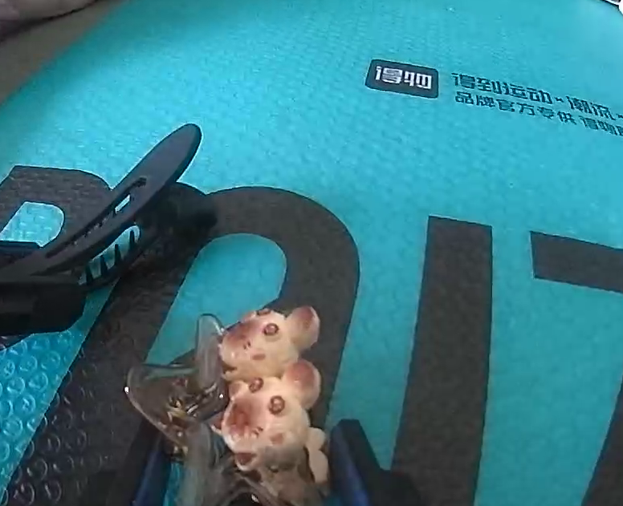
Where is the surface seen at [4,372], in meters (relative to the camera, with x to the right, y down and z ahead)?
(-0.104, 0.039, 0.140)

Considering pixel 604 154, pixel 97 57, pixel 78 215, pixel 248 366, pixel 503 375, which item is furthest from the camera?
pixel 97 57

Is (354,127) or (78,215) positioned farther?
(354,127)

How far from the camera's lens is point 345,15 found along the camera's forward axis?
32.4cm

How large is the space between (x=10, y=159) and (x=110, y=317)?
135 millimetres

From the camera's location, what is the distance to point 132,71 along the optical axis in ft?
0.91

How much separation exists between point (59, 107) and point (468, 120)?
228mm

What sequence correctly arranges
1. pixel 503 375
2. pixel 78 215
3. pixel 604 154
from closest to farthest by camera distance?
pixel 503 375
pixel 78 215
pixel 604 154

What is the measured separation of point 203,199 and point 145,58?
0.528 ft

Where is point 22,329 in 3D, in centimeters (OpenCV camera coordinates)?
(-8.4, 2.1, 12.6)

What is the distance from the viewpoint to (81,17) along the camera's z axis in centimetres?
37.9

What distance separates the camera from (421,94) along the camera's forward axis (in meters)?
0.25

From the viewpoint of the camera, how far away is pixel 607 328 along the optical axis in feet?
0.49

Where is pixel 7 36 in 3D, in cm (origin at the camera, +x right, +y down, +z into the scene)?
(-28.5, -22.2, 38.1)

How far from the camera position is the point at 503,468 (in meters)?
0.12

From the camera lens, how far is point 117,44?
311 mm

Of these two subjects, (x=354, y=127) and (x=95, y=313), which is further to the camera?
(x=354, y=127)

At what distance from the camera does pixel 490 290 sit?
161 millimetres

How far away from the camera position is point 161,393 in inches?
4.40

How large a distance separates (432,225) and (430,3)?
0.834 feet

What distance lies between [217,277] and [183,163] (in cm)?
4.1

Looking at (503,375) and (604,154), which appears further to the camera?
(604,154)

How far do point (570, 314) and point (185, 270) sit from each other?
136 mm
